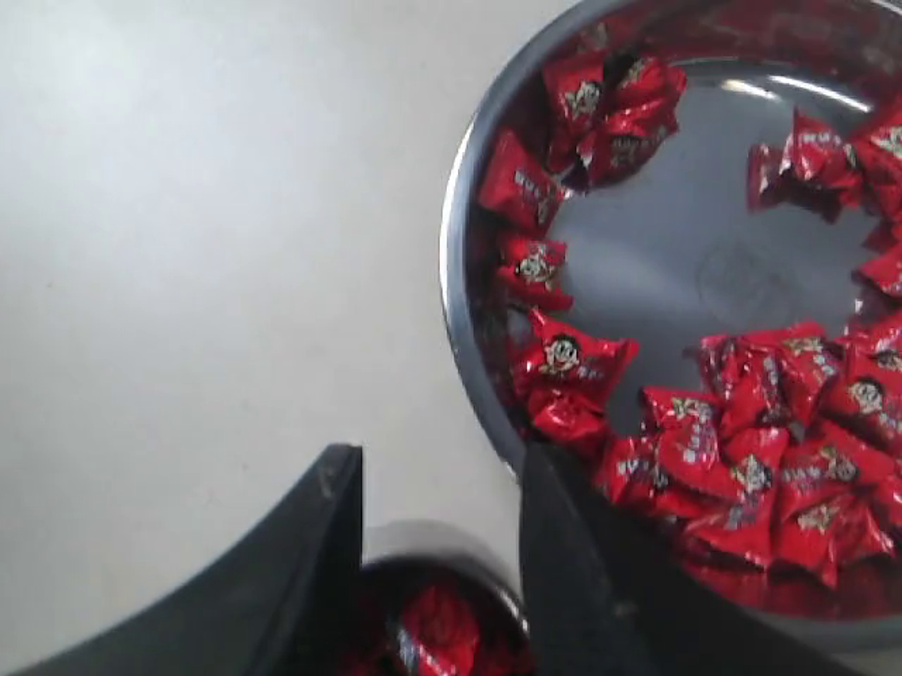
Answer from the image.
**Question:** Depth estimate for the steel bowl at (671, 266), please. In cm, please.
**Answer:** 26.9

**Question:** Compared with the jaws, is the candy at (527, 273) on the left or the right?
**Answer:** right

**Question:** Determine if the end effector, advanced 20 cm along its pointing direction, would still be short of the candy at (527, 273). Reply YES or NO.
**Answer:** NO.

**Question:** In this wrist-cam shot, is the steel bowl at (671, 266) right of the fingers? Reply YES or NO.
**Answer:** YES.

